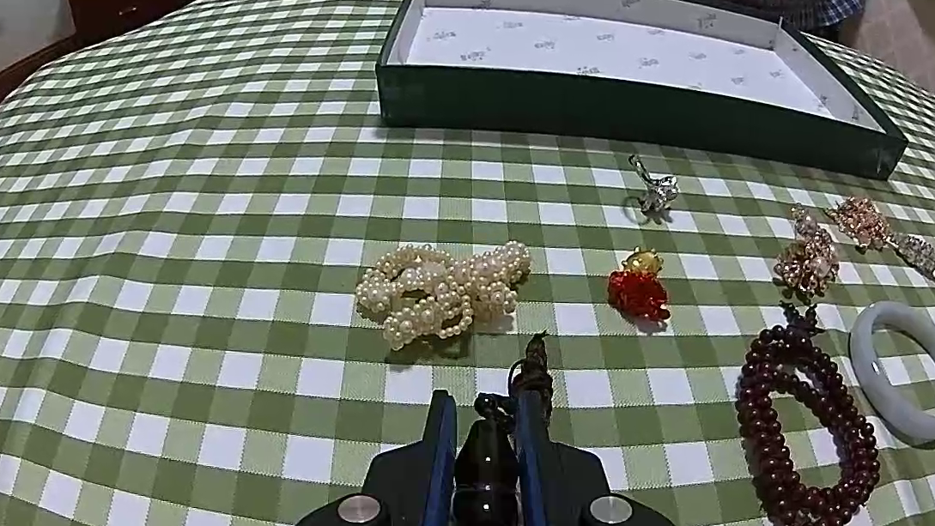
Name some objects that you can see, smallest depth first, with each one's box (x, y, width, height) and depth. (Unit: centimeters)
- red cord charm: [608, 249, 63, 74]; 18.3 cm
- pearl necklace: [354, 241, 177, 109]; 18.3 cm
- silver brooch: [628, 154, 51, 68]; 22.5 cm

